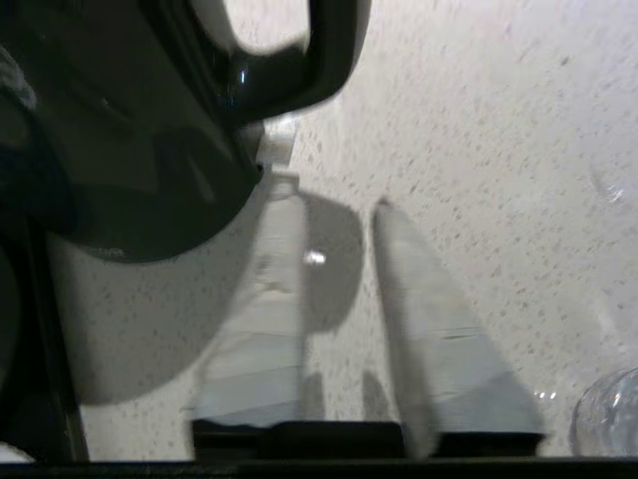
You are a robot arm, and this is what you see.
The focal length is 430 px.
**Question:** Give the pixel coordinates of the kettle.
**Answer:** (94, 133)

